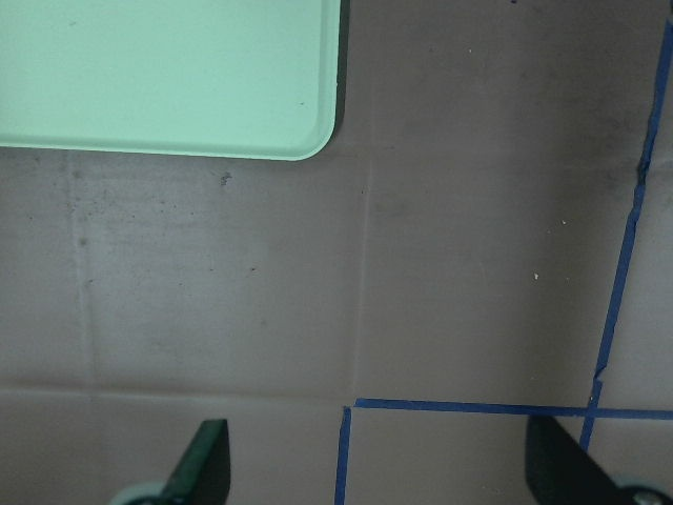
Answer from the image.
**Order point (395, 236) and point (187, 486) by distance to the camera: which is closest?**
point (187, 486)

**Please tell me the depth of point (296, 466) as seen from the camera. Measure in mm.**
approx. 482mm

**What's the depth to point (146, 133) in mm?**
approx. 398mm

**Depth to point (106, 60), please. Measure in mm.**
approx. 383mm

